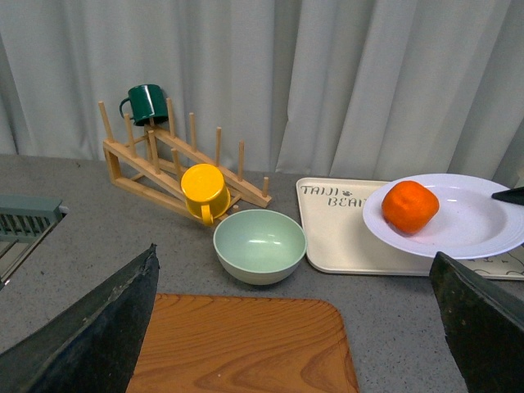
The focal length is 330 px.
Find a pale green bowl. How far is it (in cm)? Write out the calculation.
Pixel: (260, 245)
Edges: (214, 247), (305, 247)
Size in the image = 305 − 214 = 91 px
Actual size ≈ 13.2 cm
Distance = focal length × actual size ÷ size in the image = 330 × 13.2 ÷ 91 = 47.9 cm
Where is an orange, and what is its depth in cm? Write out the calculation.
Pixel: (410, 205)
Edges: (389, 190), (428, 222)
Size in the image = √((428 − 389)² + (222 − 190)²) = 50 px
Actual size ≈ 7.4 cm
Distance = focal length × actual size ÷ size in the image = 330 × 7.4 ÷ 50 = 48.8 cm
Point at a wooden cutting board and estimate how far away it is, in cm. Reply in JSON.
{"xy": [208, 343], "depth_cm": 38.4}
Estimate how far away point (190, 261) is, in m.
0.51
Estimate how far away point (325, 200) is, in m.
0.68
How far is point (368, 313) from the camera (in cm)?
44.4
